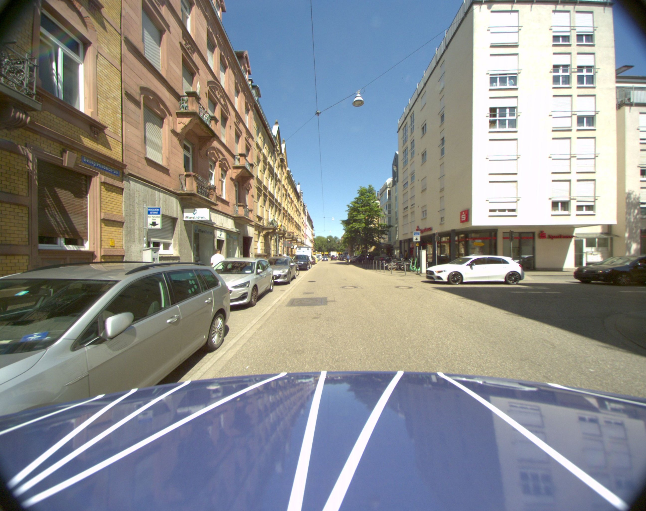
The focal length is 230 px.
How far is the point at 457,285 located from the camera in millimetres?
10879

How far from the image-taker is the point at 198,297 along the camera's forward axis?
11.8ft

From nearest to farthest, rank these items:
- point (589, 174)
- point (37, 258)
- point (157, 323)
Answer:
point (157, 323), point (37, 258), point (589, 174)

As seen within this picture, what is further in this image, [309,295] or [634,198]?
[634,198]

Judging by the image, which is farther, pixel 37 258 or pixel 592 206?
pixel 592 206

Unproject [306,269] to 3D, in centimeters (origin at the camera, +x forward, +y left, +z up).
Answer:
(2209, 174, -111)

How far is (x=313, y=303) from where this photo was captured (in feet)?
25.1

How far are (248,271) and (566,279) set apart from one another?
1884 cm

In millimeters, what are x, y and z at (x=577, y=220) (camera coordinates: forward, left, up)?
(14456, -16109, 2404)

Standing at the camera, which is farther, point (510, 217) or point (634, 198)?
point (634, 198)

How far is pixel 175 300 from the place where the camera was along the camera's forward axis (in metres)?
3.04

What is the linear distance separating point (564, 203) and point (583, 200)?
0.93 meters

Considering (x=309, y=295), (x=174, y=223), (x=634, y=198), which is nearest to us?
(x=309, y=295)

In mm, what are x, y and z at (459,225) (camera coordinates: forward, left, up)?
(16574, -9851, 2403)

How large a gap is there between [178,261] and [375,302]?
8603mm

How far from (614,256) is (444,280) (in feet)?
57.4

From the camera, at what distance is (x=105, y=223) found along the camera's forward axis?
6.72 metres

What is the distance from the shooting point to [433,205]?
20571mm

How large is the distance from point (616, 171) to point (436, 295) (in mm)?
16869

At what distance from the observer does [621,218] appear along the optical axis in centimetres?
1439

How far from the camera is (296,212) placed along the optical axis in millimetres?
51433

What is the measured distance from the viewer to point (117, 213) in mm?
7080

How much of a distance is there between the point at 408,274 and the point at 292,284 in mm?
9331
